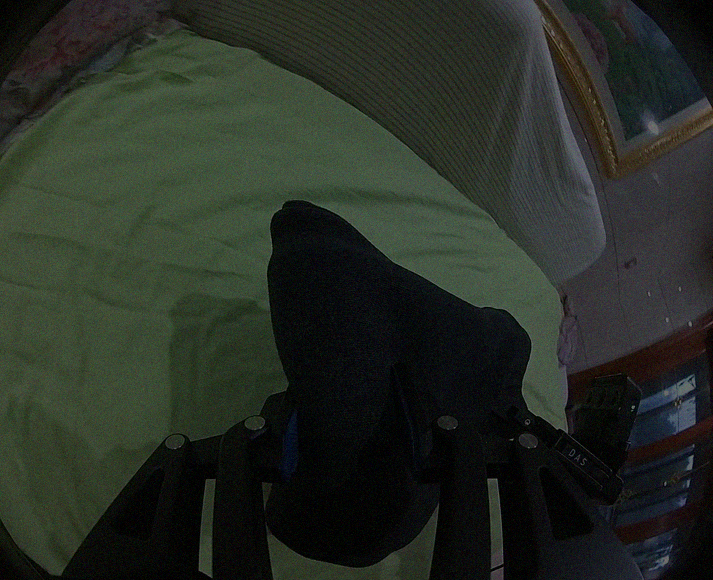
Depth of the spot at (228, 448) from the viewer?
6.5 centimeters
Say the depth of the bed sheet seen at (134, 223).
17.7 centimeters
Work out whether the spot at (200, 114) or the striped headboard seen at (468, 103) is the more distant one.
the striped headboard seen at (468, 103)
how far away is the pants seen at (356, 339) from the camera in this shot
11.7 centimeters
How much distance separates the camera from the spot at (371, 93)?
35.7 centimeters
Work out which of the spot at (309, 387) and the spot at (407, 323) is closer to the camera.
the spot at (309, 387)
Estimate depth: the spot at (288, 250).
13.2 centimeters
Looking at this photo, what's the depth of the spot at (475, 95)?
33.7 centimeters
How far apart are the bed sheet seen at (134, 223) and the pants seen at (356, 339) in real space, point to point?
21.6 centimeters
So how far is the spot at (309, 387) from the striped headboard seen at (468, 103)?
49.8 centimeters
